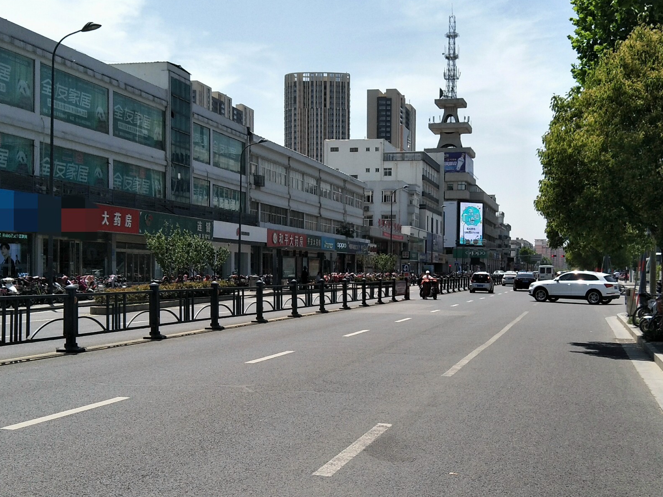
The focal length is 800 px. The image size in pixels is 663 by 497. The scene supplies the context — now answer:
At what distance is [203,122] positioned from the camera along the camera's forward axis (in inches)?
2384

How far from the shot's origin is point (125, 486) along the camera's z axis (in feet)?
19.4

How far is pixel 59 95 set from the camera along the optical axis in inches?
1723

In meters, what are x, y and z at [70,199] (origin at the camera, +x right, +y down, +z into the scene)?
(-13.30, -2.53, 41.57)

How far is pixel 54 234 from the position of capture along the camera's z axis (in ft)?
139

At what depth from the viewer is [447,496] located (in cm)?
575

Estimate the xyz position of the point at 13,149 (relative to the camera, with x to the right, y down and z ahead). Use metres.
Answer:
(-15.70, -4.94, 40.33)

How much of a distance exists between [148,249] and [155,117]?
10361 mm

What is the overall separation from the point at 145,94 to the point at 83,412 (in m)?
46.6

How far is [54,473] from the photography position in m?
6.28

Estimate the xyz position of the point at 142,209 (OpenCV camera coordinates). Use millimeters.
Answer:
(-11585, -2394, 49734)

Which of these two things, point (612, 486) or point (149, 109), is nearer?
point (612, 486)

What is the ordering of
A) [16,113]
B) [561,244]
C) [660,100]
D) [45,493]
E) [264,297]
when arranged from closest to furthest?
[45,493]
[660,100]
[561,244]
[264,297]
[16,113]

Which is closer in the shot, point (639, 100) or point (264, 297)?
point (639, 100)

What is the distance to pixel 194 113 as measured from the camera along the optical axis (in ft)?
194

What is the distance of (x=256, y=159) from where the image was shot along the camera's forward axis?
68459 millimetres

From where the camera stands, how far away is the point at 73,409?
29.7ft

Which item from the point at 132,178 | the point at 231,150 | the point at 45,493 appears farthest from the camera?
the point at 231,150

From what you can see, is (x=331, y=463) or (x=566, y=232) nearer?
(x=331, y=463)

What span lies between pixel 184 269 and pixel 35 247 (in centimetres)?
744

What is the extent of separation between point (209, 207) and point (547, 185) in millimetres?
43427

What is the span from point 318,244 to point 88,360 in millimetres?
64721

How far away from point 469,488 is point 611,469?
145 cm
